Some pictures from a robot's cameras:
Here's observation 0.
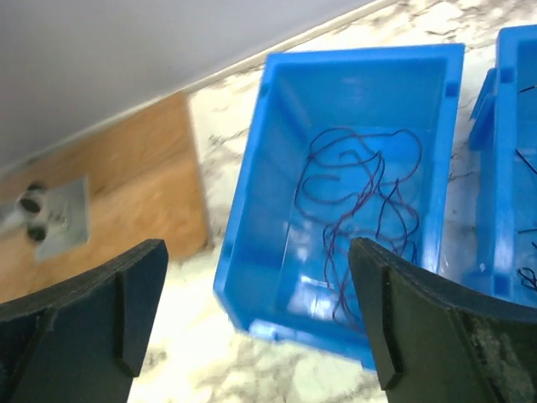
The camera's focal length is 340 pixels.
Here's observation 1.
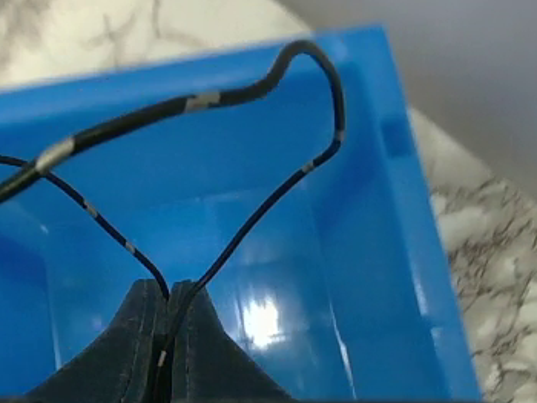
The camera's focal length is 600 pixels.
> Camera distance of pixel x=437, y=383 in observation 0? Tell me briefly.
About 7.4 cm from the camera.
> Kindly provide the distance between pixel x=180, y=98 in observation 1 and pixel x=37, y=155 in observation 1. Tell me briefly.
Looks like 5.3 cm.
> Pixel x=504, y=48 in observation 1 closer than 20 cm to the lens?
no
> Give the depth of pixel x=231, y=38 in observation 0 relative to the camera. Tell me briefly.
Maybe 41.7 cm.
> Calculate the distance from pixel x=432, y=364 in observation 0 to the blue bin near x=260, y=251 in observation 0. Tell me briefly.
I'd say 22.7 cm.
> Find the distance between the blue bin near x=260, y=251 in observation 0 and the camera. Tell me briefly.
Depth: 29.8 cm.
